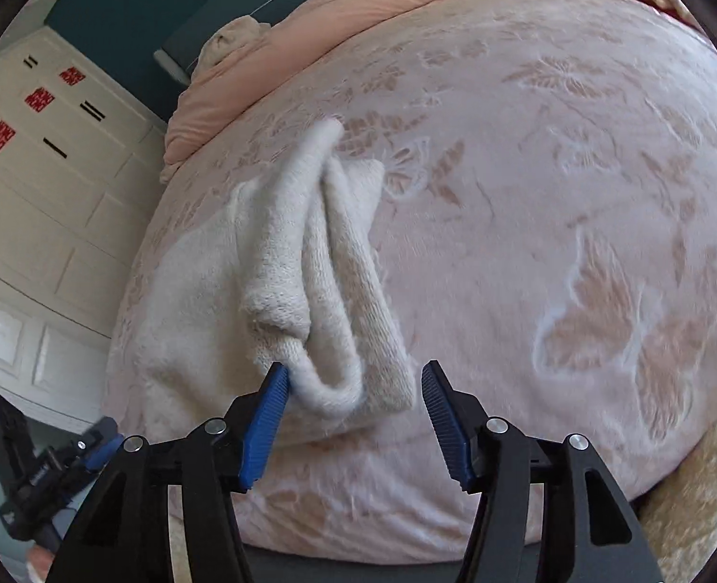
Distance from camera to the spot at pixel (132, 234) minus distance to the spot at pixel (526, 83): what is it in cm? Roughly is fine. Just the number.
99

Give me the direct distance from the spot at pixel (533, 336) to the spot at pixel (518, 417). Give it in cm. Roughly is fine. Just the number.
5

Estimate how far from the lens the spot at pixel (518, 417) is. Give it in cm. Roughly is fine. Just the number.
13

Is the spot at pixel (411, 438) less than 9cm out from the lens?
no

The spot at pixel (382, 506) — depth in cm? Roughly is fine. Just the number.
14

